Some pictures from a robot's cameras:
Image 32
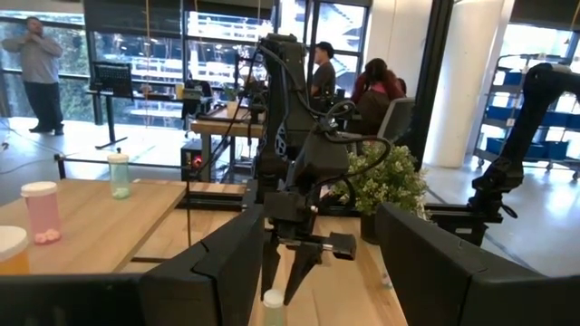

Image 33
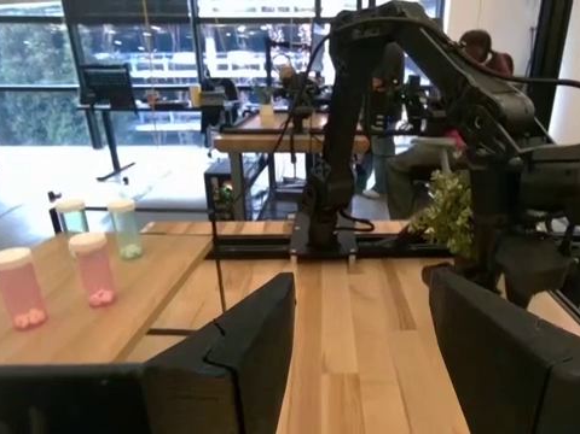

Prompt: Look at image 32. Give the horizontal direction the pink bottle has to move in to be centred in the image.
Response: right

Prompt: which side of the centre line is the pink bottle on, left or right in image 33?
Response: left

